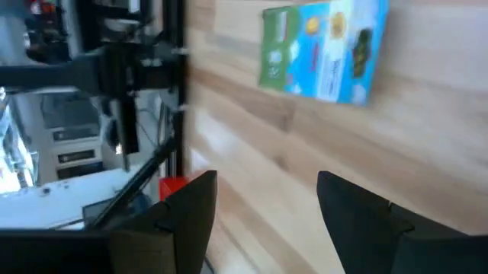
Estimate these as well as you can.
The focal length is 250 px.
Tool frame: the box @ [322, 35]'s up/down offset from the tool axis? Answer in a sentence.
In the wrist view, the vertical jog that puts the tool tip in line with the box @ [322, 35] is 6.3 centimeters up.
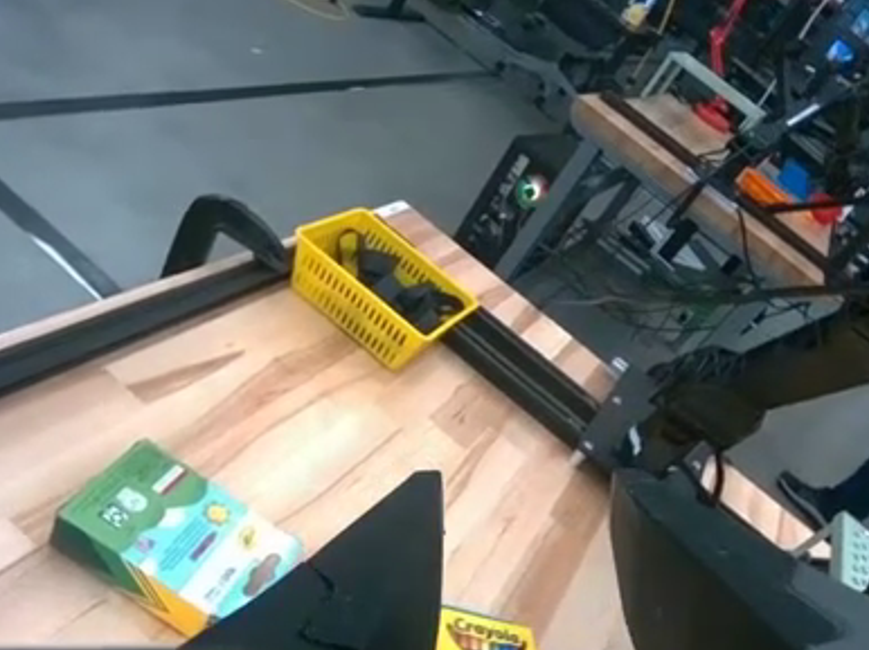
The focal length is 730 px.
Tool frame: the Crayola box @ [156, 529]'s up/down offset from the tool axis? Answer in a sentence.
In the wrist view, the vertical jog that puts the tool tip in line with the Crayola box @ [156, 529] is 16.3 centimeters down.
